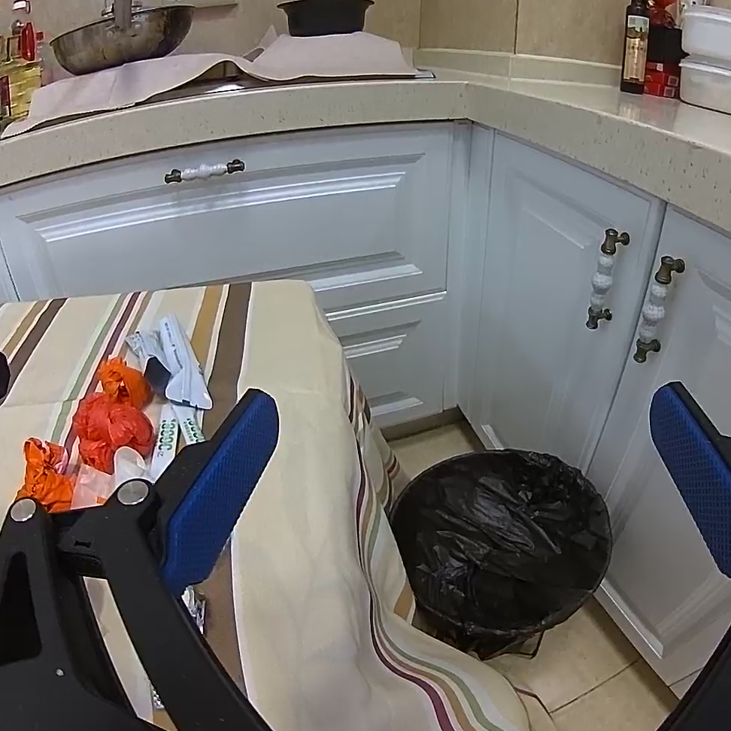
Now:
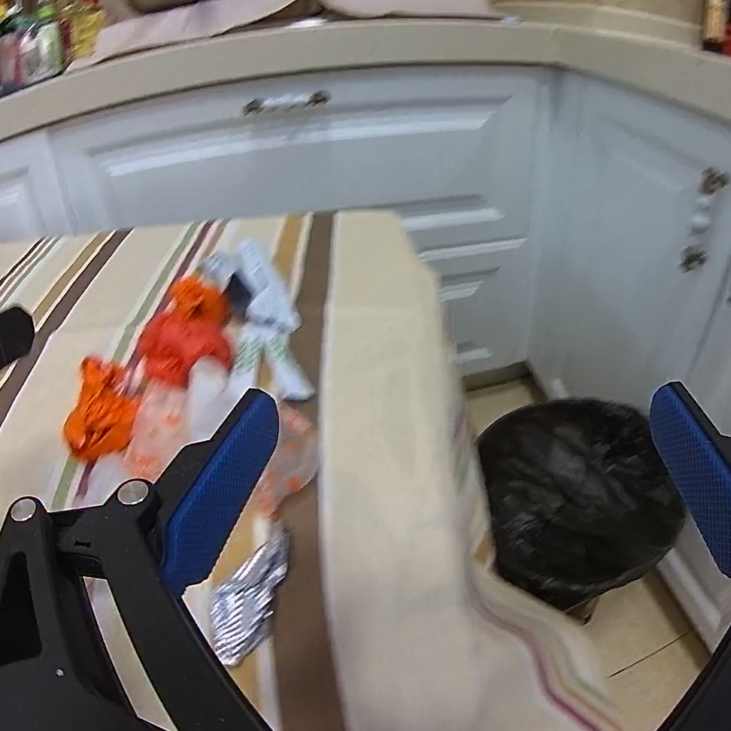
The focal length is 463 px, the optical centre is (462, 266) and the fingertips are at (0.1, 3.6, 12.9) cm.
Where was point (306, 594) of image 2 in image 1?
[227, 647]
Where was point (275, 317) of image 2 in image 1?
[190, 399]
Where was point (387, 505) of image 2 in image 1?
[284, 576]
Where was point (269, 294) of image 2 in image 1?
[185, 374]
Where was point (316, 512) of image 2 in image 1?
[229, 578]
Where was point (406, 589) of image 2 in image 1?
[303, 649]
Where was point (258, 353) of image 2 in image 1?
[175, 434]
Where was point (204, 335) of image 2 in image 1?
[127, 417]
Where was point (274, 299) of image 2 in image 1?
[190, 380]
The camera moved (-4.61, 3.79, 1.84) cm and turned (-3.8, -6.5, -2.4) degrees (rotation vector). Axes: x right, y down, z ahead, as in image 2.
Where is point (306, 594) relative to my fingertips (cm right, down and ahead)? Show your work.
In image 1: (227, 647)
Lens distortion: too large to triangulate
Estimated depth ≈ 17.1 cm
Right of the camera ≈ -7.5 cm
Down from the camera ≈ 15.7 cm
From the fingertips = (right, down, depth) - fingertips = (-7.5, 15.7, 17.1) - (0.1, 3.6, 12.9) = (-7.6, 12.1, 4.2) cm
If I closed now, would that point be between the fingertips? no
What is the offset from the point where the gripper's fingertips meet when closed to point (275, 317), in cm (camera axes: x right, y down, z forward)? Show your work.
In image 1: (190, 399)
Lens distortion: too large to triangulate
Estimated depth ≈ 33.7 cm
Right of the camera ≈ -14.5 cm
Down from the camera ≈ 4.0 cm
From the fingertips = (right, down, depth) - fingertips = (-14.5, 4.0, 33.7) - (0.1, 3.6, 12.9) = (-14.6, 0.4, 20.8) cm
If I closed now, would that point be between the fingertips? no
